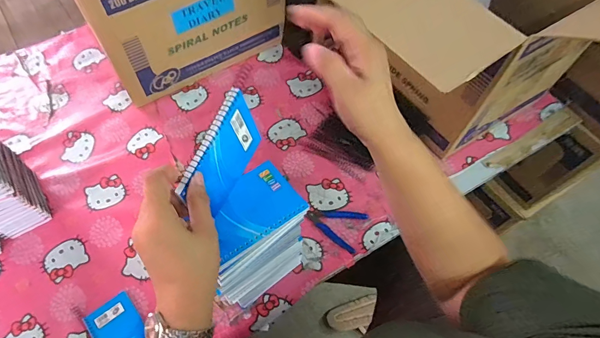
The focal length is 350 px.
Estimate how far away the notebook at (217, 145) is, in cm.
37.6
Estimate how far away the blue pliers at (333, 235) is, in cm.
68.6
